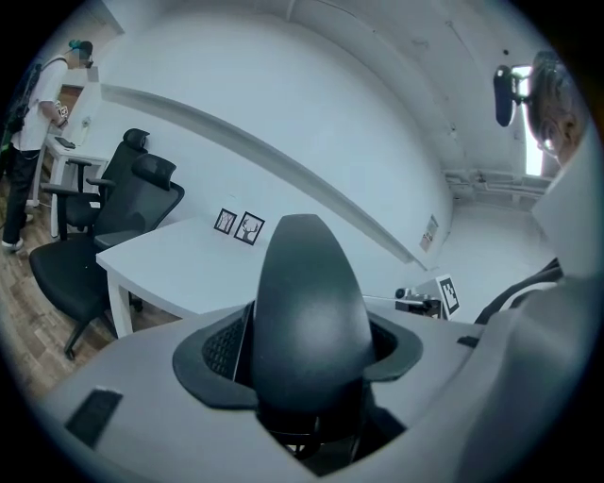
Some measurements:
### Determine the additional camera distance of the point at (392,174) over the point at (284,327). Report lengths in centimetres. No need to be exact.
around 132 centimetres

### What's the distance from my viewpoint to the point at (216,207) (centimetres)? No need to be exact.
around 110 centimetres

### Tell me how far into the scene the point at (346,168) sits, measured from the camera. Report lengths in centimetres. No need to be exact.
around 121 centimetres

### How far off is the point at (197,131) from whoever took this picture (centimetres)? No need to be exact.
around 89 centimetres

### Which is closer: the point at (409,270), the point at (330,327)?
the point at (330,327)

